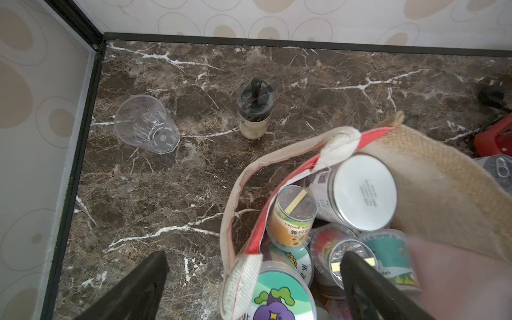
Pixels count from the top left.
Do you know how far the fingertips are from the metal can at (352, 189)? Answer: Approx. 15.7 cm.
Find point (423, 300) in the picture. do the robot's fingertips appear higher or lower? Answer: Higher.
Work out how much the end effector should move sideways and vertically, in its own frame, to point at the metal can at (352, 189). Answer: Right: 11.3 cm, then down: 3.2 cm.
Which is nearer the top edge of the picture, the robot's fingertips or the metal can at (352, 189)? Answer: The metal can at (352, 189).
